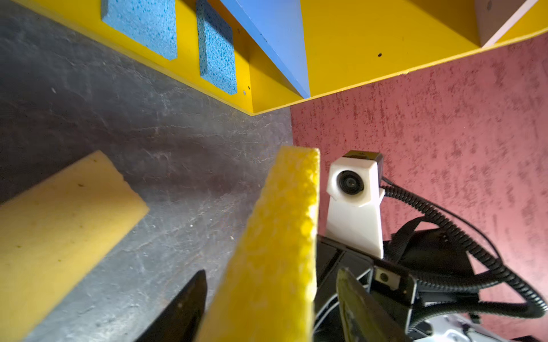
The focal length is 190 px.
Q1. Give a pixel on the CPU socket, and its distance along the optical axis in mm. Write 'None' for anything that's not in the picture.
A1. None

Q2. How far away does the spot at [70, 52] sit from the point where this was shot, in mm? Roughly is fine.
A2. The camera depth at the spot at [70, 52] is 174 millimeters.

